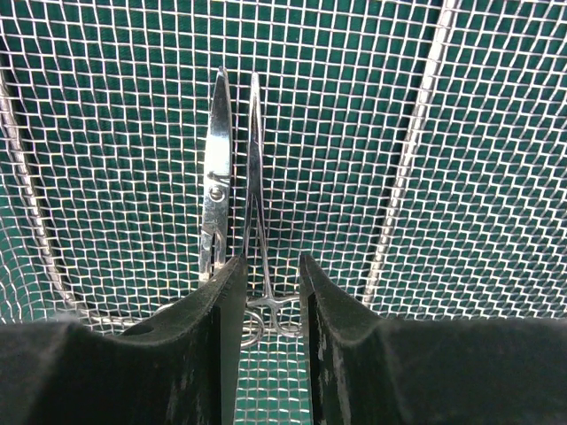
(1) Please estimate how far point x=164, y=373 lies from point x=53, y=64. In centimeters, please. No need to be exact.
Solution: Around 12cm
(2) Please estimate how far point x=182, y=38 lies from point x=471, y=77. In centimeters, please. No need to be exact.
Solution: Around 10cm
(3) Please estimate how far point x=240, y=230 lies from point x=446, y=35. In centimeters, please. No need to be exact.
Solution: Around 11cm
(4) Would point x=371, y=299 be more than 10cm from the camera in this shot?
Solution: Yes
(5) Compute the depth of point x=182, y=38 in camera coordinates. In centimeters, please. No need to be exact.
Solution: Around 11cm
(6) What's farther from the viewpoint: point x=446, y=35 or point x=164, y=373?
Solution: Point x=446, y=35
